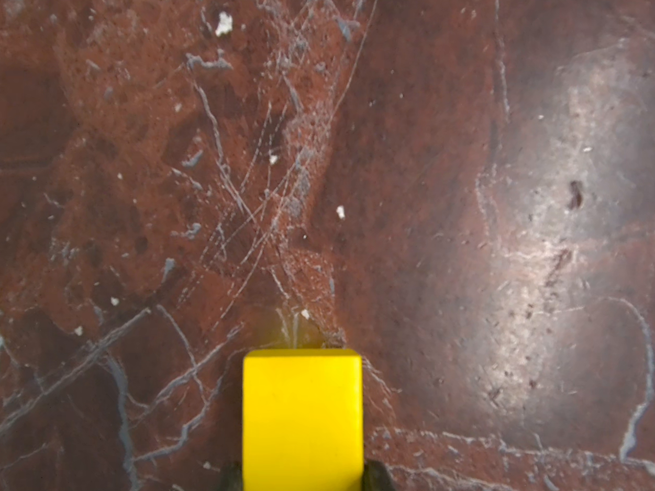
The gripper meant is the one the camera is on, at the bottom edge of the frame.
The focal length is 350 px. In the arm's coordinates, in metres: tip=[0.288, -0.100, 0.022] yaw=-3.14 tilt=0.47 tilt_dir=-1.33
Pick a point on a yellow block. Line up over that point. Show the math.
Yellow block: at (302, 419)
Where the gripper would land: (307, 479)
Gap right in the picture ≈ 0.000 m
Gap up in the picture ≈ 0.018 m
Picture right, in the arm's axes = (cos(yaw), sin(yaw)) = (cos(-3.14), sin(-3.14)) = (-1.000, -0.002)
Picture up, in the arm's axes = (-sin(yaw), cos(yaw)) = (0.002, -1.000)
Move = gap right × picture right + gap up × picture up = 0.000 × (-1.000, -0.002) + 0.018 × (0.002, -1.000) = (0.000, -0.018) m
Target = tip + move = (0.288, -0.100) + (0.000, -0.018) = (0.288, -0.118) m
Distance to move = √(0.000² + (-0.018)²) = 0.018 m
Lined up to begin with (within 0.02 m)? 0.018 < 0.02, so yes
